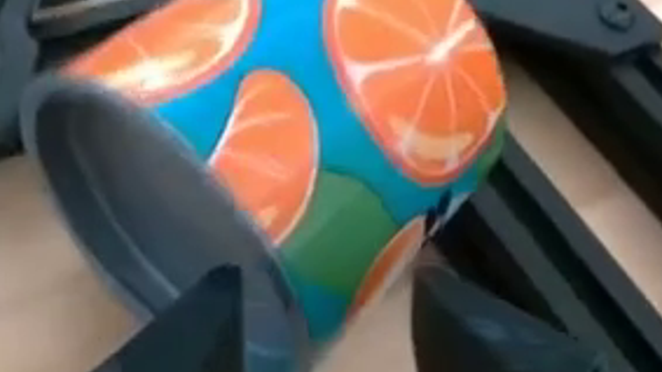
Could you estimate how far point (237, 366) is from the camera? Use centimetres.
approx. 9.3 centimetres
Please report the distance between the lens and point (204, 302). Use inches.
approx. 3.6 inches
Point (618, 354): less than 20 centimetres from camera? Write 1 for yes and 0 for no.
1
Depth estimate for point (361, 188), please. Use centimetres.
approx. 10.4 centimetres
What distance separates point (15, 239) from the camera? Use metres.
approx. 0.162 metres
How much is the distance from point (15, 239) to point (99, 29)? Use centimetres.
approx. 5.0 centimetres
